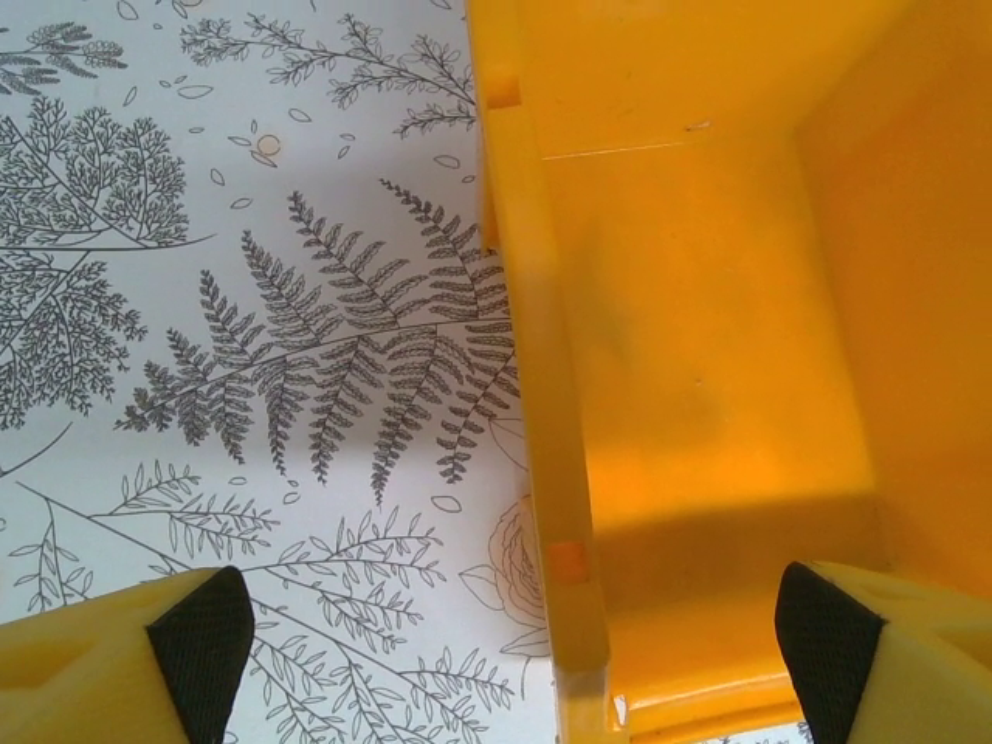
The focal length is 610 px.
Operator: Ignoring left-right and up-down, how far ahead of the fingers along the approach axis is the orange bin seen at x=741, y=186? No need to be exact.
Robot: 14cm
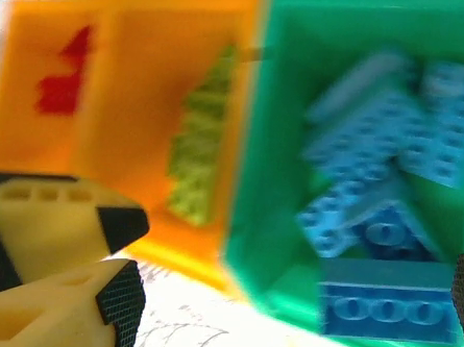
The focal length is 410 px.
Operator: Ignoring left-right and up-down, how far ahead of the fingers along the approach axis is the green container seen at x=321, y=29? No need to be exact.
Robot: 15cm
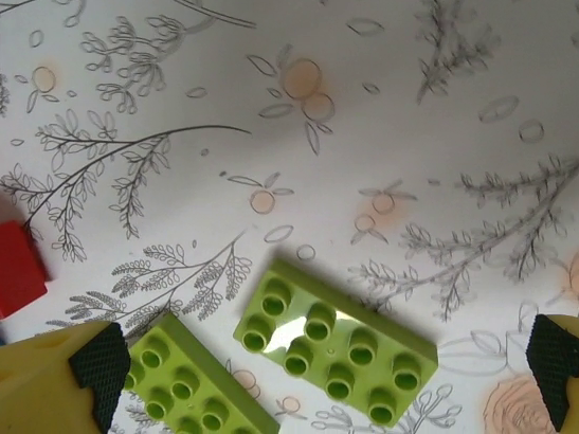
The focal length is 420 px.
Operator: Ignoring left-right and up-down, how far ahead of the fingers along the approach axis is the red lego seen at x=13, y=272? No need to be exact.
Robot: 5cm
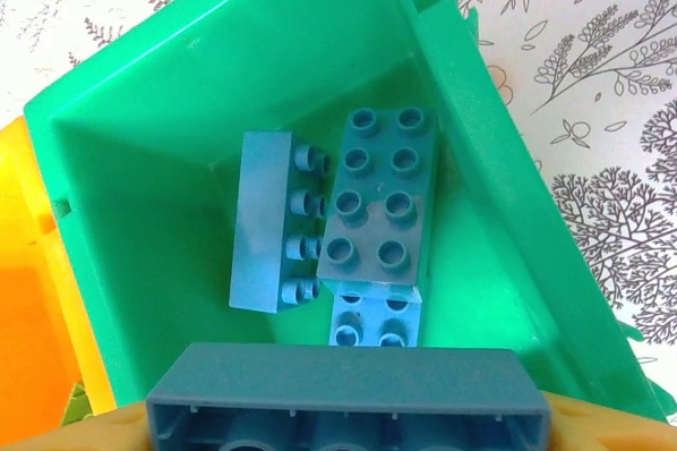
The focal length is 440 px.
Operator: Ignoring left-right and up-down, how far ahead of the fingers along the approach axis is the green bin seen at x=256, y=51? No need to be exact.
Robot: 7cm
